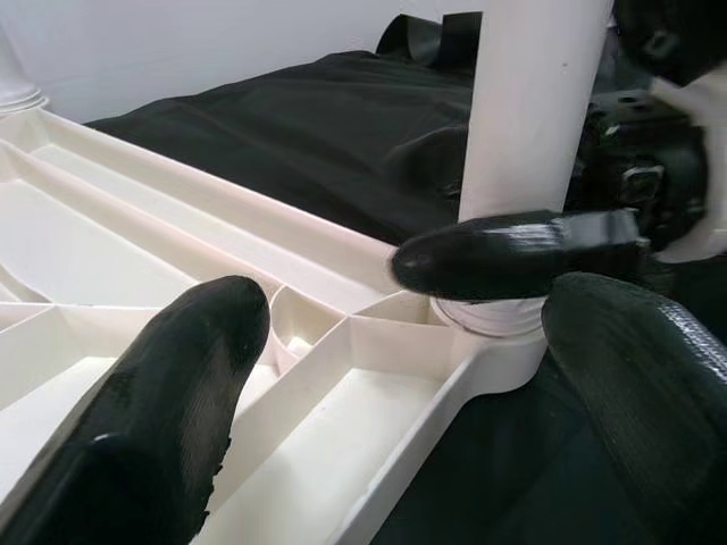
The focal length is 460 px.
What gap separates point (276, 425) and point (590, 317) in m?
0.122

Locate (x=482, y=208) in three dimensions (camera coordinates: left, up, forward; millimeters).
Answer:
(-40, 24, 166)

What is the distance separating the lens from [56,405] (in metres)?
0.184

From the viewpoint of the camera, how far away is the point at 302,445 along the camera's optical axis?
0.173 metres

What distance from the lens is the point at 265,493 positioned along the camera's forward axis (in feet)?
0.519

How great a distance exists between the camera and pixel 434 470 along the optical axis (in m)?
0.172

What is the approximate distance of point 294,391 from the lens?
17.3 centimetres

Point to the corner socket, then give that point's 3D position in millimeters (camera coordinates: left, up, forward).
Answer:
(489,319), at (-47, -18, 182)

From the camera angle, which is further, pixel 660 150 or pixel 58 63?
pixel 58 63

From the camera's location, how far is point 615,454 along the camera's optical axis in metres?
0.076

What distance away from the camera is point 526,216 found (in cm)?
14.6

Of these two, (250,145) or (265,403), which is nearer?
(265,403)

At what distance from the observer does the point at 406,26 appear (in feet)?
2.098

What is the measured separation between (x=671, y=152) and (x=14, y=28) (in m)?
0.523

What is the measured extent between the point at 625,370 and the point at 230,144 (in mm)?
388

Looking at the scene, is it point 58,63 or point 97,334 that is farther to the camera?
point 58,63

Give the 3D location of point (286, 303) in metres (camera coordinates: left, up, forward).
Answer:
(0.037, -0.013, 0.206)

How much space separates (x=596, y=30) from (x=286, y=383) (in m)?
0.151
